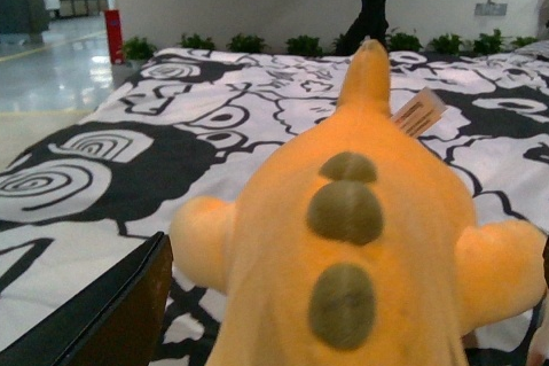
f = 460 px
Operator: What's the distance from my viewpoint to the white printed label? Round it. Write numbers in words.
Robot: Twenty-nine centimetres.
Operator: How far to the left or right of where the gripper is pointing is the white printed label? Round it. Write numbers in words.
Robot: Right by six centimetres.
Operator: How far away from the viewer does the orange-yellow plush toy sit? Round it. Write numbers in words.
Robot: Twelve centimetres.
